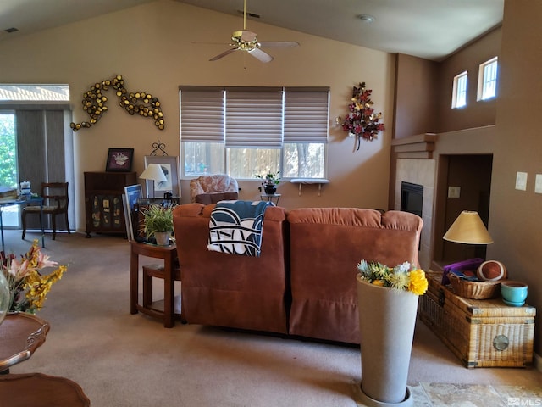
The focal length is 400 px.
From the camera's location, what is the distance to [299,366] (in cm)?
252

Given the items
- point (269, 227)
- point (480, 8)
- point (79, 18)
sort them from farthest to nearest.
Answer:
point (79, 18)
point (480, 8)
point (269, 227)

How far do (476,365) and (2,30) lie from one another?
7220mm

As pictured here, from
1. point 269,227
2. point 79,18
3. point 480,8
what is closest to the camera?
point 269,227

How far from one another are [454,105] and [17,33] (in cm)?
666

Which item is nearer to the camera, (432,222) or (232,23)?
(432,222)

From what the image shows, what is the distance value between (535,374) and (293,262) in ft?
5.39

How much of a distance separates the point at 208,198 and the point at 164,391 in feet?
11.7

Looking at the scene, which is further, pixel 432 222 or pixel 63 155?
pixel 63 155

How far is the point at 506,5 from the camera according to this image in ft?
9.62

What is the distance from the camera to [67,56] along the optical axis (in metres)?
6.40

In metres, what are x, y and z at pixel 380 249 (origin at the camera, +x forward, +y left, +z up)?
(2.44, -0.67, -0.28)

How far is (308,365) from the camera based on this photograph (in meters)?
2.54

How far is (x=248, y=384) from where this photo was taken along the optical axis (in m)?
2.31

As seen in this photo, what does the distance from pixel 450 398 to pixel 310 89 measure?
5.05 meters

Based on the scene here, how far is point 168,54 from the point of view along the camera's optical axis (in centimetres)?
638

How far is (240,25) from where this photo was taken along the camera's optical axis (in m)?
6.32

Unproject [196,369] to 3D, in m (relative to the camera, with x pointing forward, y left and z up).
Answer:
(2.47, 0.47, -1.03)

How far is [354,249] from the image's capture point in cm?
248

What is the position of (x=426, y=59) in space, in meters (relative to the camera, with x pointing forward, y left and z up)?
(6.05, -2.36, 2.18)

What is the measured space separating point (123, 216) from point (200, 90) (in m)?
2.35

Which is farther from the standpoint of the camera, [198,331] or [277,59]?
[277,59]

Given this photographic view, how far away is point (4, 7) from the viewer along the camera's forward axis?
5129 mm
